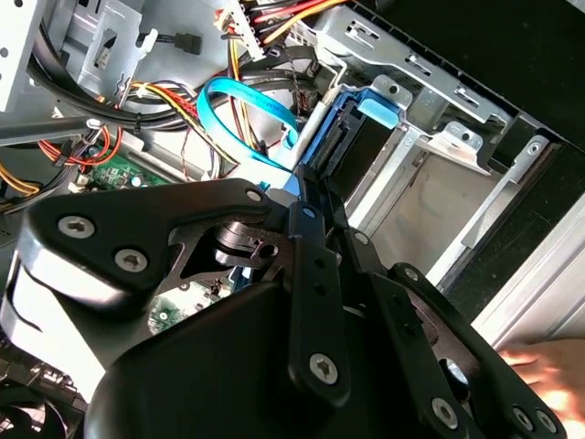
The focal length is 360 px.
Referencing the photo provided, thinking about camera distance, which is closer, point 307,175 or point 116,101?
point 307,175

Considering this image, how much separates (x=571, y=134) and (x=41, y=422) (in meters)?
0.42

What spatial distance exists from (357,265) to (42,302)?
0.264ft

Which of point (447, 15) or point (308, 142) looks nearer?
point (447, 15)

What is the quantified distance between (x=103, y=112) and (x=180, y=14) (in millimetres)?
106

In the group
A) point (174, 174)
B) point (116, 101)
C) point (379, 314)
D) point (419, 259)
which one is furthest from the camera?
point (174, 174)

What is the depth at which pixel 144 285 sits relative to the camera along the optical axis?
2.64 inches

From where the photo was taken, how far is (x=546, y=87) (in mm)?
128

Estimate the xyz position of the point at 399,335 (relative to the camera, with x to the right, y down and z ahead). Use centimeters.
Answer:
(2.5, 2.7, 8.2)

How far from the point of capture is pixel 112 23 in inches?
9.14

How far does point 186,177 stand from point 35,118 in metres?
0.12

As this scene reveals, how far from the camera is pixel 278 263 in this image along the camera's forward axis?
0.10 metres

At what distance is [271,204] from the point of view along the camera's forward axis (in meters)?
0.12

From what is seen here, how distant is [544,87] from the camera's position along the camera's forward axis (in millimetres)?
128

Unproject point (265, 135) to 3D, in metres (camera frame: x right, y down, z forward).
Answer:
(-0.021, -0.068, 0.300)

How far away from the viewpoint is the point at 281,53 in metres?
0.23

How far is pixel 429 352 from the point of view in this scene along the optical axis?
8.2cm

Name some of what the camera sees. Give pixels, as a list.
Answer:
- light-blue flat cable (209,115)
